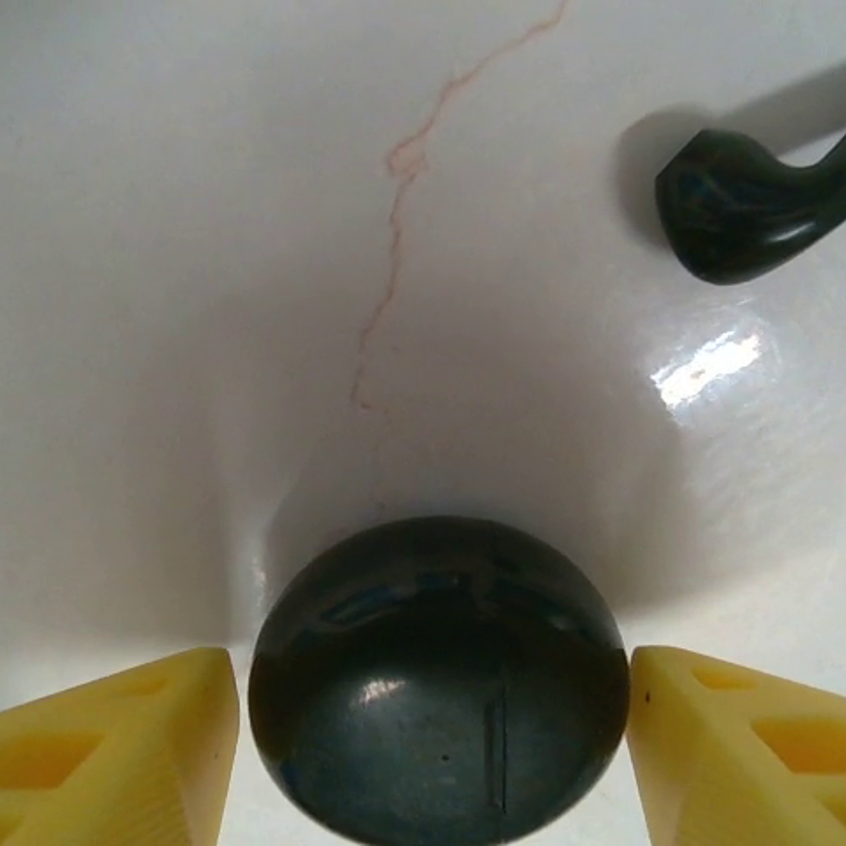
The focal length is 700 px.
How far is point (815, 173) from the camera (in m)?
0.07
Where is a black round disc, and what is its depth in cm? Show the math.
Location: (437, 691)
Endpoints: (251, 682), (626, 682)
Apparent size = 626 - 251 = 375 px
Actual size ≈ 4.7 cm
Distance from the camera = focal length × actual size / apparent size = 700 × 4.7 / 375 = 8.8 cm
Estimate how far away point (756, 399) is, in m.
0.09
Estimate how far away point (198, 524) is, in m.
0.09
